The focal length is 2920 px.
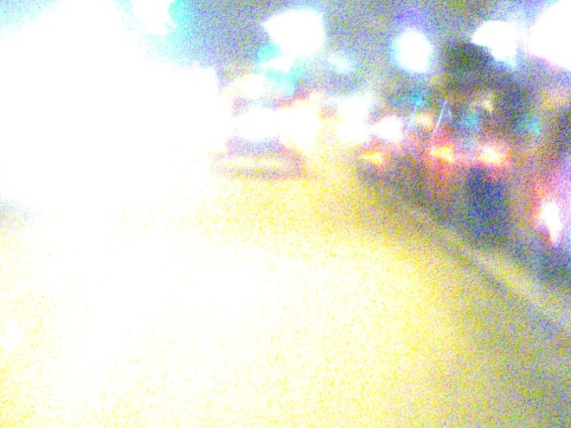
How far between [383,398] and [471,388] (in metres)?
0.80

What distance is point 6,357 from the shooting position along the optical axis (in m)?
16.2

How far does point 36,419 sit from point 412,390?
6.15 ft

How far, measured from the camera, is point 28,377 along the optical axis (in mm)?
14993

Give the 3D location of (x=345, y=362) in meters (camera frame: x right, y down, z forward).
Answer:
(0.33, 0.80, 15.87)

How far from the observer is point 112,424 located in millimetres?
12740

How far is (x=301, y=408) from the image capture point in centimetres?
1367

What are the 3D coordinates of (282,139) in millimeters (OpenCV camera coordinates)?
(-60, -1349, 52920)

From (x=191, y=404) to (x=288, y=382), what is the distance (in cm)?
85

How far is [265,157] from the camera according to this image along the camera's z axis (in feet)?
174

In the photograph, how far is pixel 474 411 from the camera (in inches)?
538

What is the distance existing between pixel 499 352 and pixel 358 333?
1469 mm

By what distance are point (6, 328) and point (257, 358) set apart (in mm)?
2057

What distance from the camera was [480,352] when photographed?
54.0ft

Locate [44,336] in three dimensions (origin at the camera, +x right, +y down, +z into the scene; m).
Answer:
(-1.44, 0.73, 17.53)

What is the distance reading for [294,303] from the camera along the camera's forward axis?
777 inches

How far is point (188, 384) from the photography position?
1479 centimetres

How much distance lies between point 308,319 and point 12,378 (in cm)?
432
